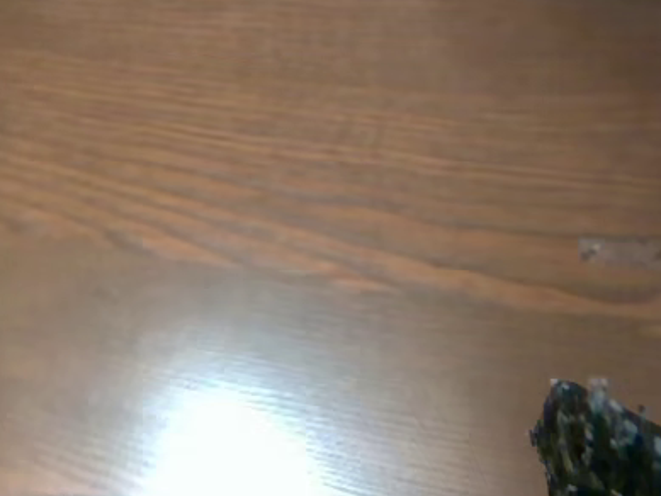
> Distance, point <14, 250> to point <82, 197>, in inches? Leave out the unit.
2.7
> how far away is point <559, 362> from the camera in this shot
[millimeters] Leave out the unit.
359
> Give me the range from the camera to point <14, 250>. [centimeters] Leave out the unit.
38.3
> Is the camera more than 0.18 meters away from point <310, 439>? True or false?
True
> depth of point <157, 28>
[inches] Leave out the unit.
14.5
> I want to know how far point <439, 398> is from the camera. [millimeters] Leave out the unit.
365
